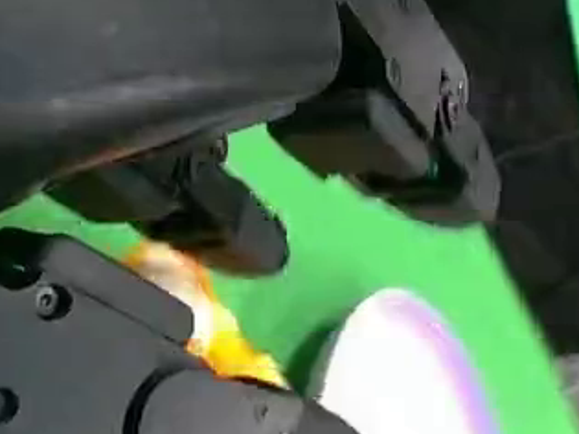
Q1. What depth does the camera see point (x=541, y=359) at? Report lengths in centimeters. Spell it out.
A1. sixty-two centimetres

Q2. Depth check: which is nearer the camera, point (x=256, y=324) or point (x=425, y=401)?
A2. point (x=256, y=324)

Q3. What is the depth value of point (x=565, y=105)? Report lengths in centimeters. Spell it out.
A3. ninety-six centimetres

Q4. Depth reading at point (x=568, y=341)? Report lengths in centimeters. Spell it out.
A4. one hundred fourteen centimetres

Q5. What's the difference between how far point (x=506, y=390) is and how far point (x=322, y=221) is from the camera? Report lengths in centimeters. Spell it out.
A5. sixteen centimetres

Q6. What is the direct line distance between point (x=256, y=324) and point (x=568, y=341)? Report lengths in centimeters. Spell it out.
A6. ninety-eight centimetres

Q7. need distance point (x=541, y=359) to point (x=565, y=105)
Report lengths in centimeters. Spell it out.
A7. forty-six centimetres

